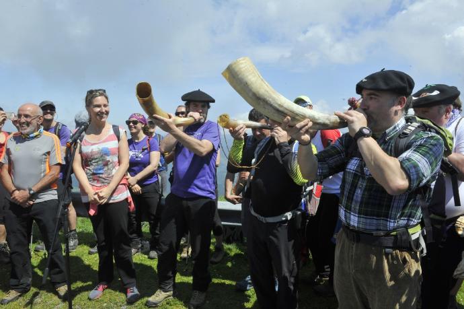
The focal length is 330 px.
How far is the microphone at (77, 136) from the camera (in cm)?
374.8
